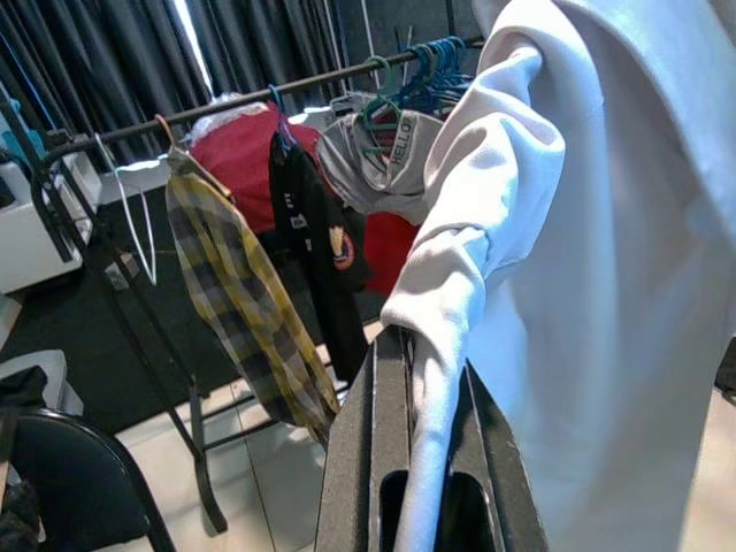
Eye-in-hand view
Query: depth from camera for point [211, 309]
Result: Estimated at 0.903 metres.
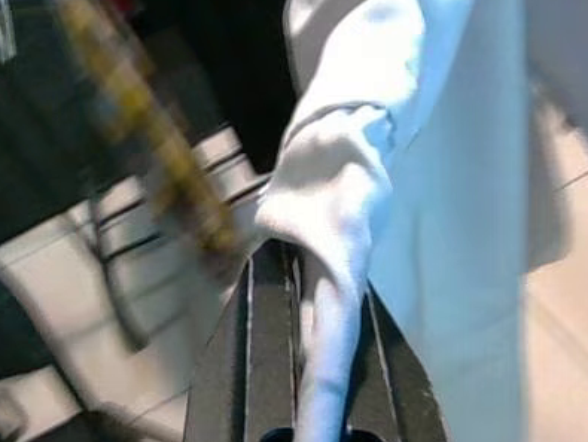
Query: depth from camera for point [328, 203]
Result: Estimated at 0.083 metres.
